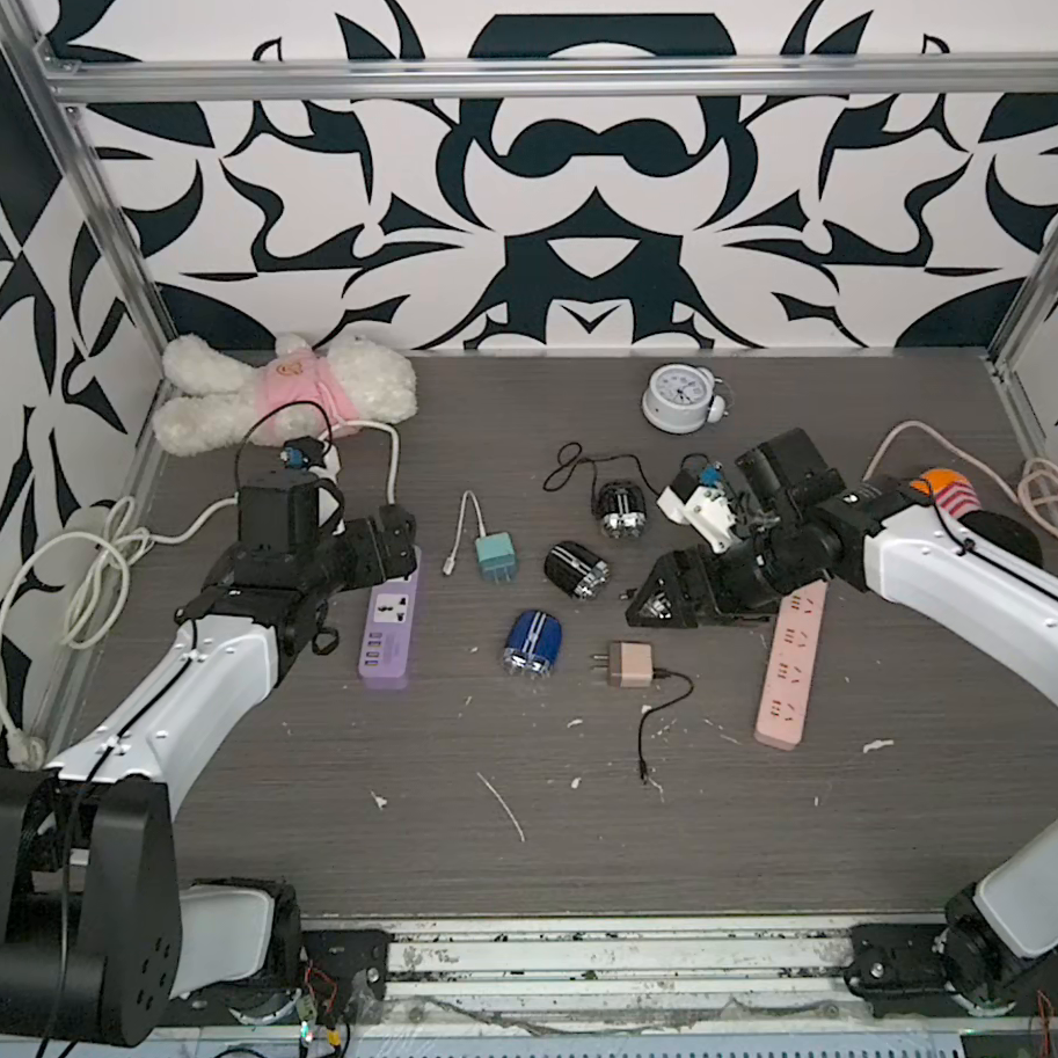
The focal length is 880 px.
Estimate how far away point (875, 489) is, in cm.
65.3
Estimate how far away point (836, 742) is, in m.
0.876
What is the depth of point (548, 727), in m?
0.900
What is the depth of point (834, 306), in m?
1.218
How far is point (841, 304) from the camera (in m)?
1.212
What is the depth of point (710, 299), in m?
1.212
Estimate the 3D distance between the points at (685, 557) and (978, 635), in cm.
25.7
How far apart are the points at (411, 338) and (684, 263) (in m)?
0.399
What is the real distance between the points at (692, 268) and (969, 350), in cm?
44.0
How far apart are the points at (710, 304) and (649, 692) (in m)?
0.558
